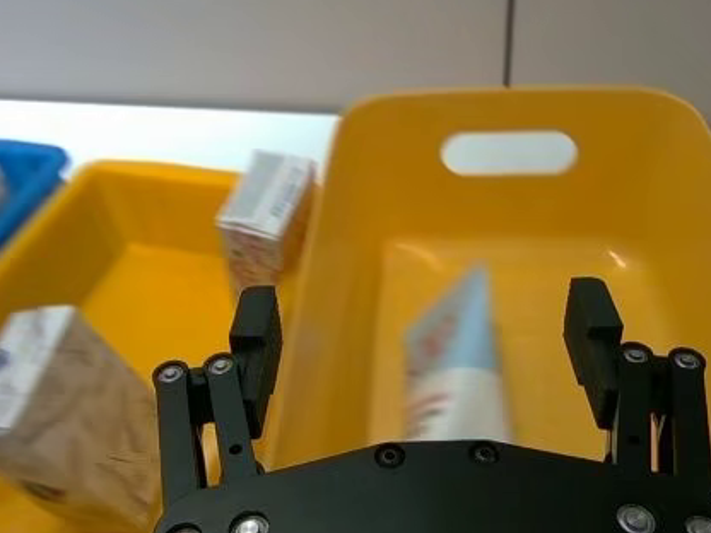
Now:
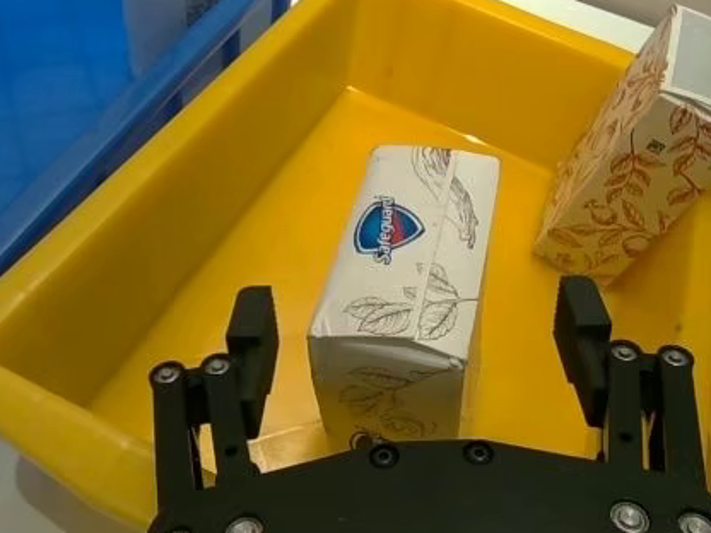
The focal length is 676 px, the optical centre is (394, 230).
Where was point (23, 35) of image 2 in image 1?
out of view
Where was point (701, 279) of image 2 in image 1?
hidden
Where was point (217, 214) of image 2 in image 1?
hidden
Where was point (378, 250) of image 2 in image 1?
out of view
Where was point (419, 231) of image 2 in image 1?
[10, 360]
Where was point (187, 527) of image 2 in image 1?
on the gripper
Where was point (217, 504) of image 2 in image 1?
on the gripper
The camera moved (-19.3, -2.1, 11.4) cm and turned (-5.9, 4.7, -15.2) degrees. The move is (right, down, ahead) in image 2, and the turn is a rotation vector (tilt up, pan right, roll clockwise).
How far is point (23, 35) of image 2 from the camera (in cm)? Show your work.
Same point in image 1: out of view, so can't triangulate
Depth ≈ 32.7 cm
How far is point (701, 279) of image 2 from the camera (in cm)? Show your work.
Same point in image 1: hidden, so can't triangulate
Depth ≈ 21.1 cm
